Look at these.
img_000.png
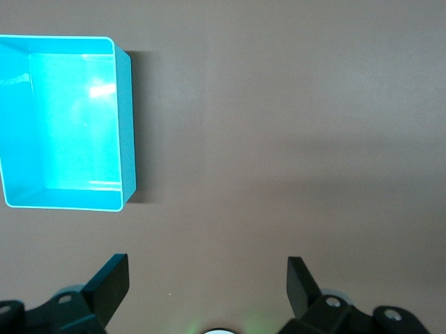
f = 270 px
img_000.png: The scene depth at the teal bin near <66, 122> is 59.9 centimetres.
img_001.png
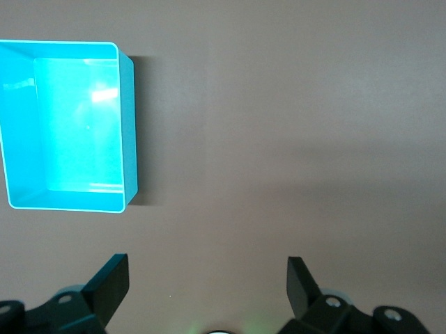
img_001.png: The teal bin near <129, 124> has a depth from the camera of 56.0 centimetres.
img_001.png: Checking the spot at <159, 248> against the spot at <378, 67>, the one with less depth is the spot at <378, 67>.
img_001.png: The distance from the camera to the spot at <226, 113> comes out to 59.4 centimetres.
